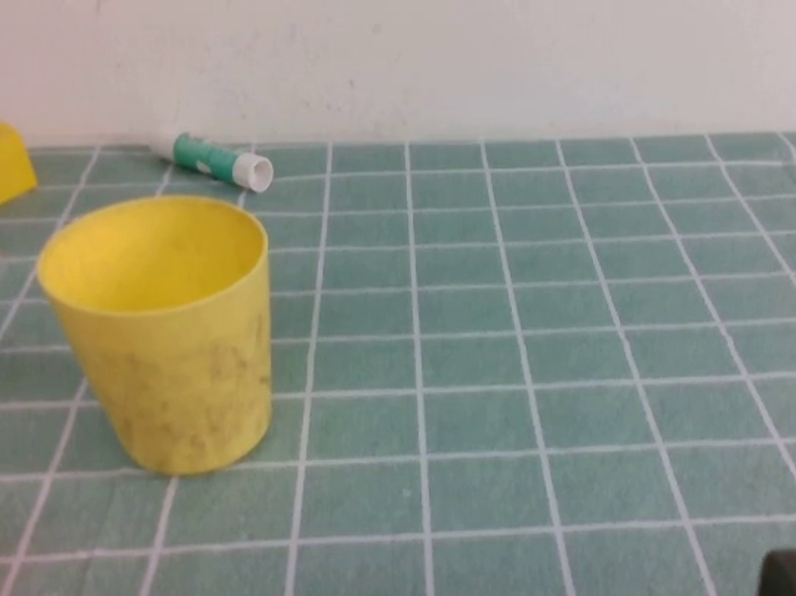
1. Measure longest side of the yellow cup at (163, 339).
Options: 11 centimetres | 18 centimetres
11 centimetres
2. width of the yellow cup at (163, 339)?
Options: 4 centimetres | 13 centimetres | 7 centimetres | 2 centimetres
7 centimetres
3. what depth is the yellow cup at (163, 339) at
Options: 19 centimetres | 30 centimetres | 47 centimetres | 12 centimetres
30 centimetres
